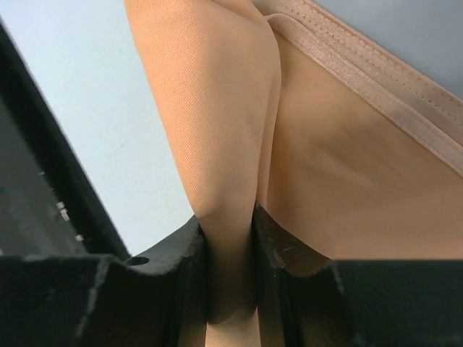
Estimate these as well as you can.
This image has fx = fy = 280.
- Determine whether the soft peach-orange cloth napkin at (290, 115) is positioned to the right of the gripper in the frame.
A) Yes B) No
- A)
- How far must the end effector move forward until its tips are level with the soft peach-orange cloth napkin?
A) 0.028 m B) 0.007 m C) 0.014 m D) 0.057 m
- A)
